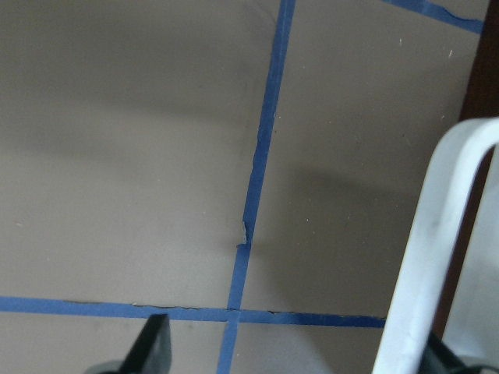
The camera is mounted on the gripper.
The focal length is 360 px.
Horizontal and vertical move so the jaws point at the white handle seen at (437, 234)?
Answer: Right: 0.058 meters, then up: 0.043 meters
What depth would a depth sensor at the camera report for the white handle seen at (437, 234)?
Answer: Around 0.136 meters
